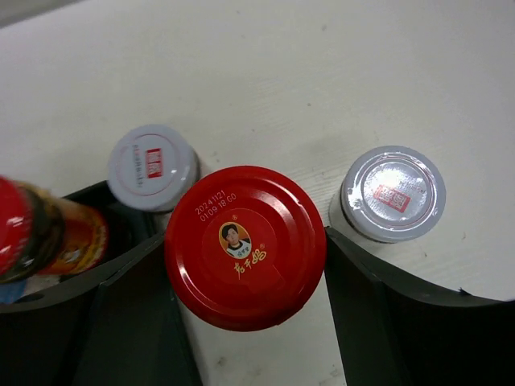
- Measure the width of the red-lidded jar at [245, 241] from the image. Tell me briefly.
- Roughly 6.2 cm.
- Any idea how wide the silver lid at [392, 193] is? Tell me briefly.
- Something like 6.3 cm.
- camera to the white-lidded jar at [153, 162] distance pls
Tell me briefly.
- Close to 21.9 cm.
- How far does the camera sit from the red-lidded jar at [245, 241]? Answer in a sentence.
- I'd estimate 12.1 cm.
